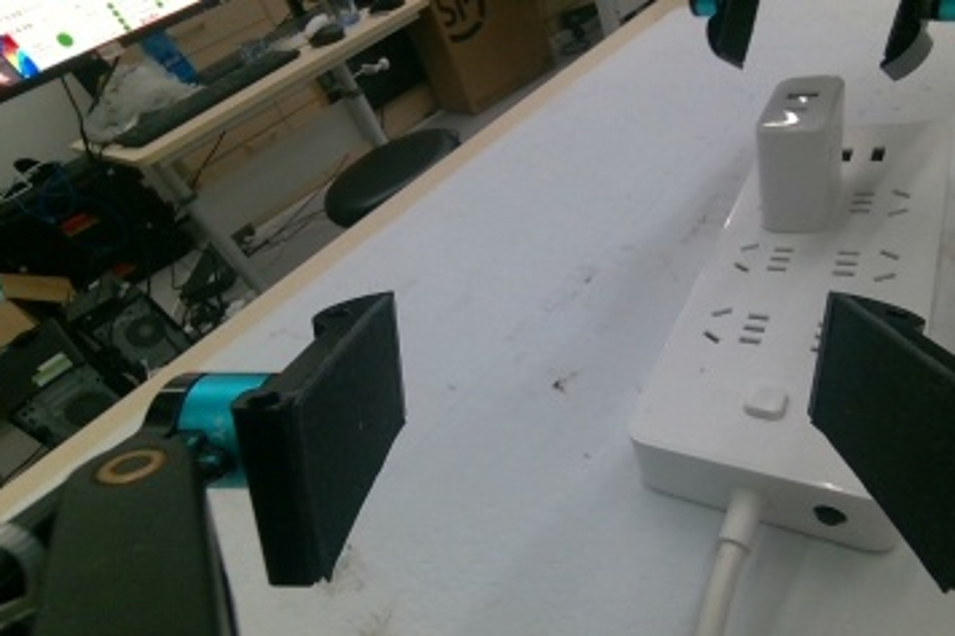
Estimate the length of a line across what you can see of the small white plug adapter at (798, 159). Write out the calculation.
True size ~ 6.3 cm
Endpoints: (797, 232), (801, 79)
Apparent size = sqrt((801 - 797)**2 + (232 - 79)**2) = 153 px
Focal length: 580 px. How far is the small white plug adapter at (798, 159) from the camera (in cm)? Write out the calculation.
Depth = focal length * true size / apparent size = 580 * 6.3 / 153 = 23.9 cm
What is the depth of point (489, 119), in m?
2.506
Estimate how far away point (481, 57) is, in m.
2.511
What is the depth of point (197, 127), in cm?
118.3
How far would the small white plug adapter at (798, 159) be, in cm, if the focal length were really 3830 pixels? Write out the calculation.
Depth = focal length * true size / apparent size = 3830 * 6.3 / 153 = 157.7 cm
